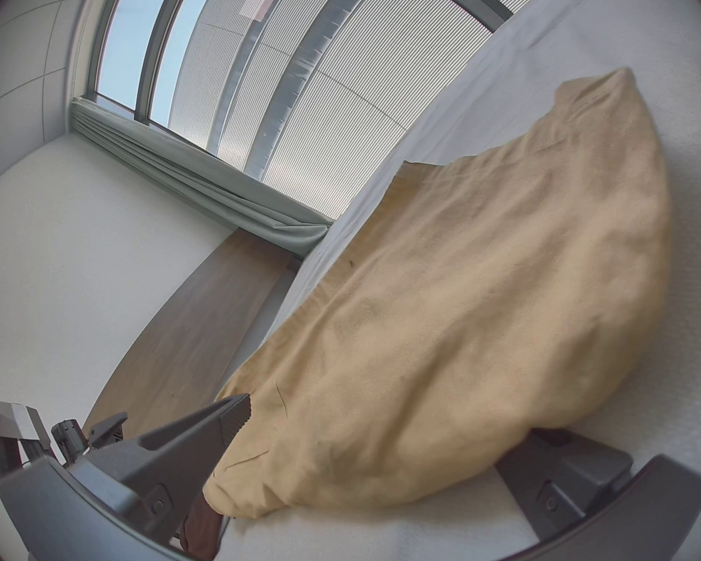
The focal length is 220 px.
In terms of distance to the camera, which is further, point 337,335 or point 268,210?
point 268,210

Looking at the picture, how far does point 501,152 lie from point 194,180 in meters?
1.431

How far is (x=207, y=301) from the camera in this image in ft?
3.068

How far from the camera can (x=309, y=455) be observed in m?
0.085

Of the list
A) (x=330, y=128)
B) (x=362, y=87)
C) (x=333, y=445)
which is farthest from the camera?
(x=330, y=128)

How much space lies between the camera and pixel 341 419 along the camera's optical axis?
0.077 metres

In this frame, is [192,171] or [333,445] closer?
[333,445]

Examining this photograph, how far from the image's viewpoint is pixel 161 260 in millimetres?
923

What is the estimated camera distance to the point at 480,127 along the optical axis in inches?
7.55

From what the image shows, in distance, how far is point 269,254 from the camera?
1.297m

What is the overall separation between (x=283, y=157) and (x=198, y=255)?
0.702 meters

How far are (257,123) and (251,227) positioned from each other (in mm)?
586

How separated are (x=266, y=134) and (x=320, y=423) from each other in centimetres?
136.5

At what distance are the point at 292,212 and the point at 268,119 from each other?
53.8cm

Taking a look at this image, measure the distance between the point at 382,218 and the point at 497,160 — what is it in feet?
0.458

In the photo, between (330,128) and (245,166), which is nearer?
(330,128)

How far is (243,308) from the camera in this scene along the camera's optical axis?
1.017m

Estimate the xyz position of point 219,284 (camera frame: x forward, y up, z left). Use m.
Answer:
(1.025, -0.016, 0.661)

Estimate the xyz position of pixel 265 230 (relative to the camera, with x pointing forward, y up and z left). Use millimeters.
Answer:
(1164, 274, 468)

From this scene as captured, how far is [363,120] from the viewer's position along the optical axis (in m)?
0.913

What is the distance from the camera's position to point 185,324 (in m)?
0.814

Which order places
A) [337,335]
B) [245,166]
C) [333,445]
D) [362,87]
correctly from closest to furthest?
[333,445]
[337,335]
[362,87]
[245,166]

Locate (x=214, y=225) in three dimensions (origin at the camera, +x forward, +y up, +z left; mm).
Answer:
(1242, 345, 847)
